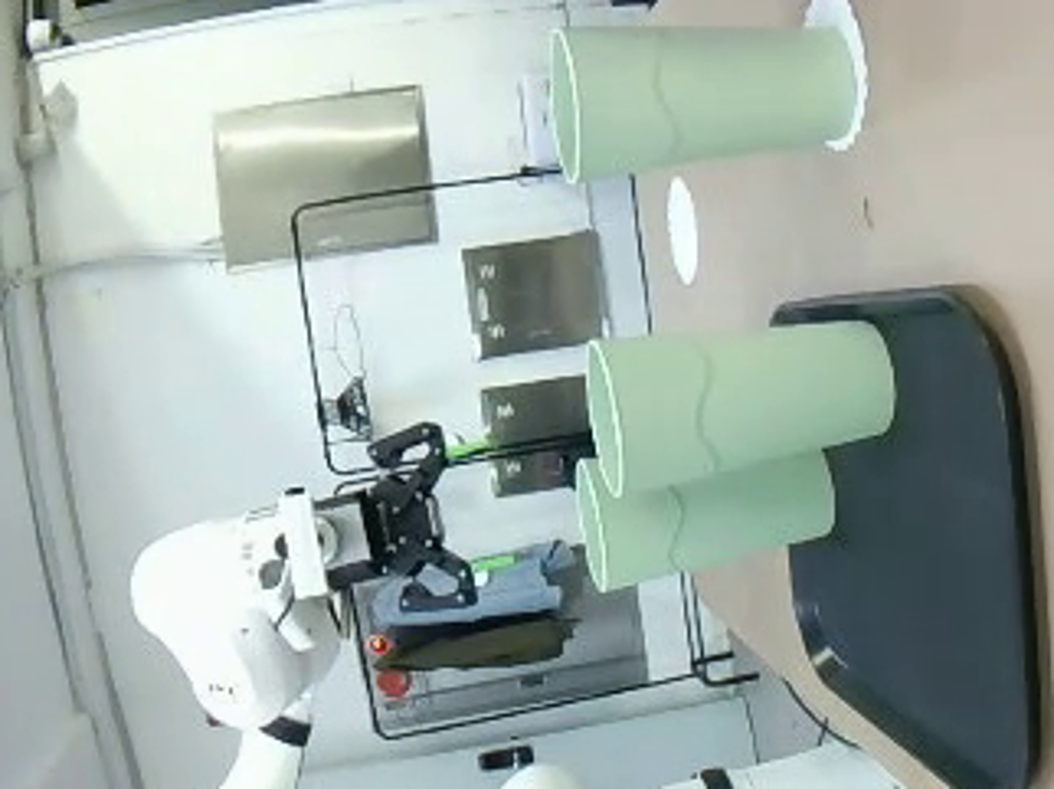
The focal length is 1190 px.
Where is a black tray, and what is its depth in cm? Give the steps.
Location: (911, 597)
Edges: (888, 292), (931, 768)
Size in the image = sqrt((931 - 888)**2 + (768 - 292)**2) = 478 px
Real size ~ 26.7 cm
Depth = focal length * real size / size in the image = 1190 * 26.7 / 478 = 66.5 cm
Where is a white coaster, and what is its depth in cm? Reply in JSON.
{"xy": [833, 8], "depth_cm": 62.1}
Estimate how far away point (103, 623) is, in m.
4.040
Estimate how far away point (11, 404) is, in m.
3.585
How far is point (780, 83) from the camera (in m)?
0.604
